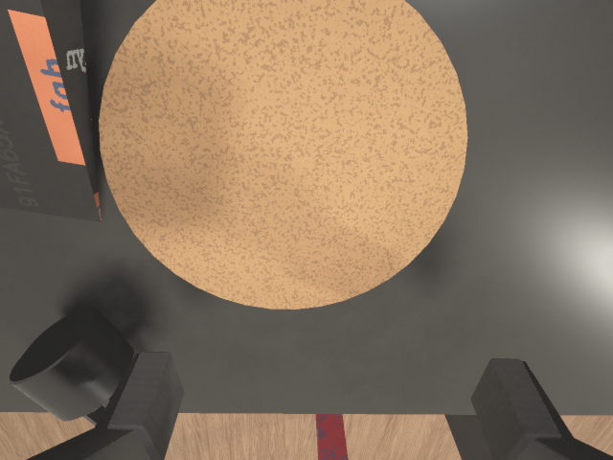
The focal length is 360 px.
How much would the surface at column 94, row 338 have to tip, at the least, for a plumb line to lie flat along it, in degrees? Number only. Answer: 0
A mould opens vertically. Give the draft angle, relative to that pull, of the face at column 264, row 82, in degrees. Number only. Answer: 90
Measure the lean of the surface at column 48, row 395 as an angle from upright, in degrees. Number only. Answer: 89
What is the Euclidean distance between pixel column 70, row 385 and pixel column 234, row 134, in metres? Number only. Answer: 0.09
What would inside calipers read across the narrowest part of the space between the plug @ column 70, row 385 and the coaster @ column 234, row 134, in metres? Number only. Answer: 0.03
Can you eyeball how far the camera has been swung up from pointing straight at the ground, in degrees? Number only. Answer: 31
